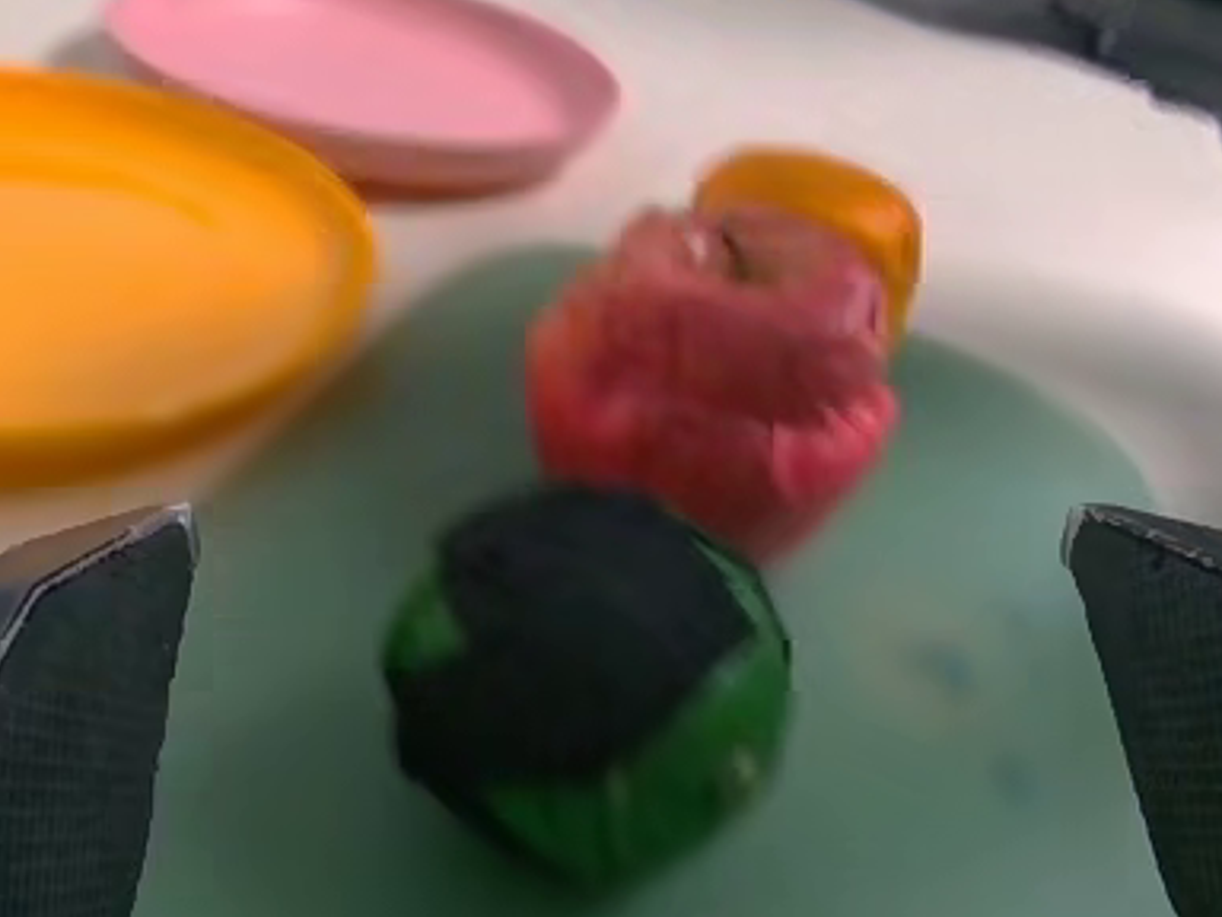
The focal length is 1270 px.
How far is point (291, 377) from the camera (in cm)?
29.0
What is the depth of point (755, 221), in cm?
26.4
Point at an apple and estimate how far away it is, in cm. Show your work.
Position in the image: (704, 374)
Edge pixels: (559, 296), (889, 432)
Span in the image = sqrt((889 - 559)^2 + (432 - 296)^2) = 357 px
Actual span: about 7.2 cm
Distance = focal length * actual span / span in the image = 1270 * 7.2 / 357 = 25.6 cm
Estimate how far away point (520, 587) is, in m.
0.180
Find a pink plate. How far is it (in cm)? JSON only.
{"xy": [424, 87], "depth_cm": 50.4}
